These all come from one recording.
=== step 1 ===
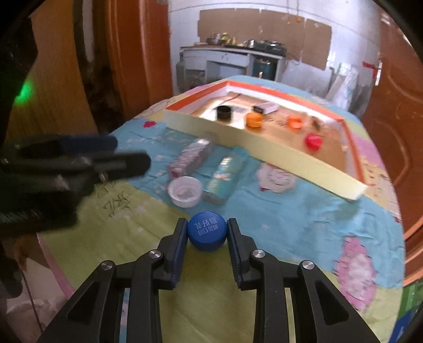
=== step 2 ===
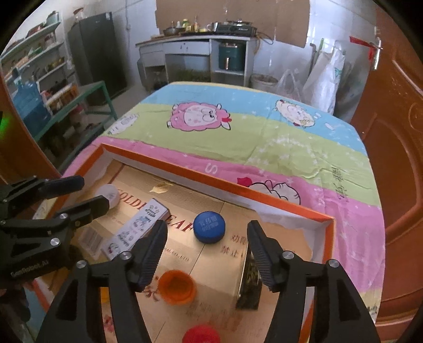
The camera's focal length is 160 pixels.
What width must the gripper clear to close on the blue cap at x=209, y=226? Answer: About 1.1 inches.
